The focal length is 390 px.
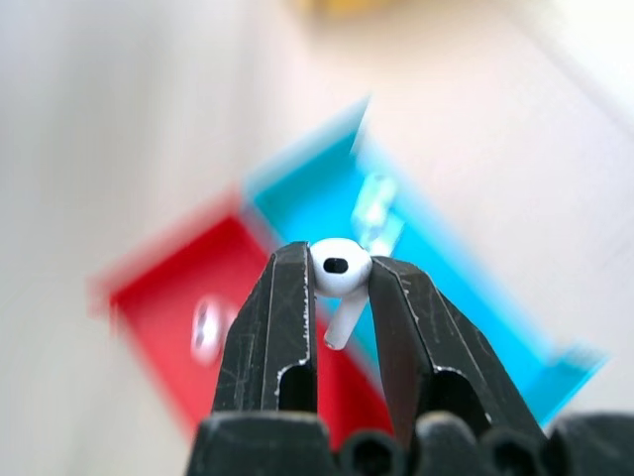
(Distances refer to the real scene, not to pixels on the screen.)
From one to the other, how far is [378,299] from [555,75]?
0.821ft

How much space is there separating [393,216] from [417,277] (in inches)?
5.21

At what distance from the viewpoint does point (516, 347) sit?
7.36 inches

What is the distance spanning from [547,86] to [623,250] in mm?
114

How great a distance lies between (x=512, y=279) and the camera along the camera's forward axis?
0.20 meters

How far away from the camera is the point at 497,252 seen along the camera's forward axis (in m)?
0.20

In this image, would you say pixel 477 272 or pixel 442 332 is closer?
pixel 442 332

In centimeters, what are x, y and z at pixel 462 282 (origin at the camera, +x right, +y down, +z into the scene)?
(7.6, 2.3, 19.9)

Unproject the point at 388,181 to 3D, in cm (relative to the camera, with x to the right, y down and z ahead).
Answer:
(4.2, -3.1, 21.5)

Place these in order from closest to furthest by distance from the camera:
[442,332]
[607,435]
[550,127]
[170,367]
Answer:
[607,435]
[442,332]
[170,367]
[550,127]

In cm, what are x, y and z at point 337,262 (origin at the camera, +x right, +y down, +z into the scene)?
(0.6, 0.6, 9.8)

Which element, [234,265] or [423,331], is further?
[234,265]

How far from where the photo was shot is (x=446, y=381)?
0.203ft

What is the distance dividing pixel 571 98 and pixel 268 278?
0.858 ft

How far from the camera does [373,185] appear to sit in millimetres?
214

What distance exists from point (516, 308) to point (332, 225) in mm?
101

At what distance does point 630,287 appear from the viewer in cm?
20.0

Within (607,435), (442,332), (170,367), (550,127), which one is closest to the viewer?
(607,435)

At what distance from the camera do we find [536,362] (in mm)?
185

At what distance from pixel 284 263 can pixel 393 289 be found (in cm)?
2.3

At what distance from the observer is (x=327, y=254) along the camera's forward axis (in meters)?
0.10

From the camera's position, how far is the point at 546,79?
0.830 ft
